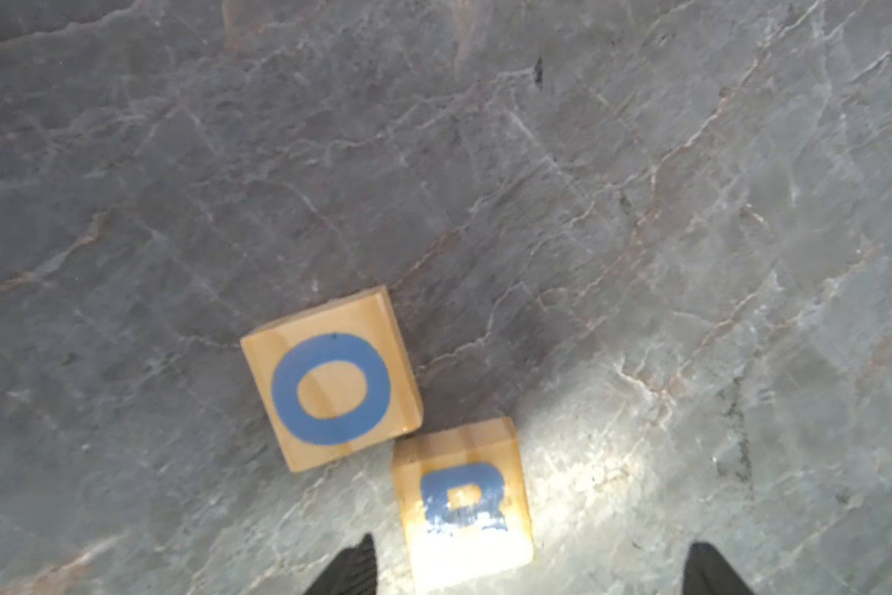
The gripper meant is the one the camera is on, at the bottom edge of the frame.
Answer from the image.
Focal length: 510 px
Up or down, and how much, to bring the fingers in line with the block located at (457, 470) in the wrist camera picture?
0.1 cm up
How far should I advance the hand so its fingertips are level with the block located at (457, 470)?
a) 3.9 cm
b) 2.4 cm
b) 2.4 cm
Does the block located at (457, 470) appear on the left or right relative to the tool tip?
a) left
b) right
a) left
